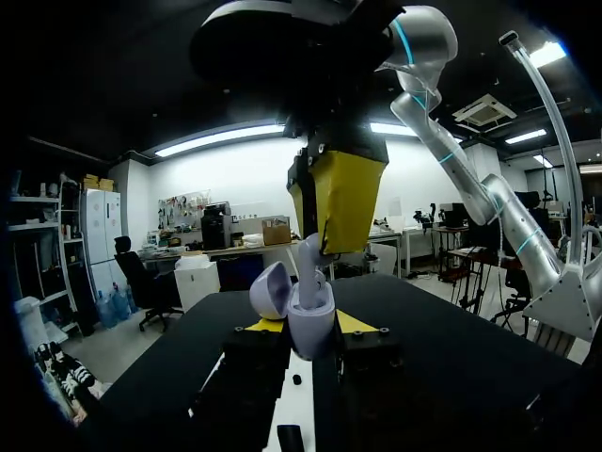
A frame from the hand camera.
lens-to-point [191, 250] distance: 268cm.
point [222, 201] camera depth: 296cm.
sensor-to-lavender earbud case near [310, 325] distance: 8cm.
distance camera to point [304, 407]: 17cm.
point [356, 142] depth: 6cm.
